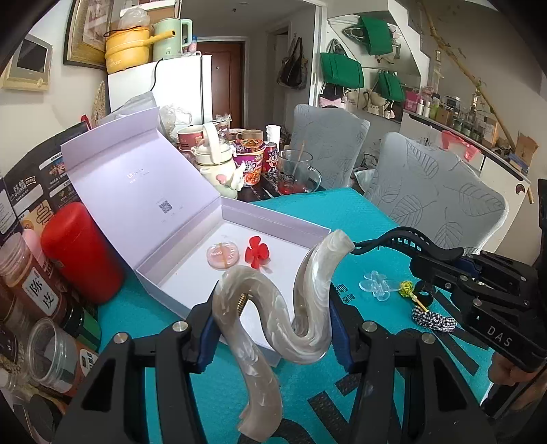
Let me know how far beyond the surface at (183, 226) the surface at (375, 220) sits along the viewing direction. 118 mm.
Let me know how far beyond the surface at (305, 356) the surface at (137, 138) sits along the viewing direction. 243 mm.
Let me know how far beyond the surface at (162, 365) the surface at (286, 67) sits along the viewing direction. 1703 mm.
Guess how far the surface at (142, 147) is from the lens. 328 mm.
How much distance lies between the surface at (305, 356) and the surface at (286, 67), point to point? 2479 mm.
